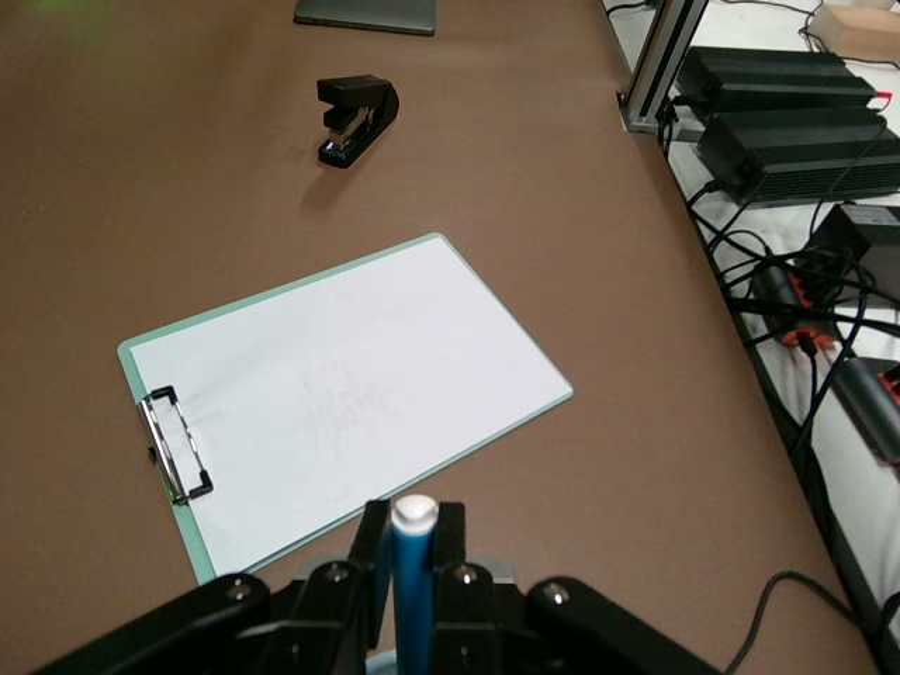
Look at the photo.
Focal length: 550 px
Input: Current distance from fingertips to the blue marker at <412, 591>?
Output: 18 mm.
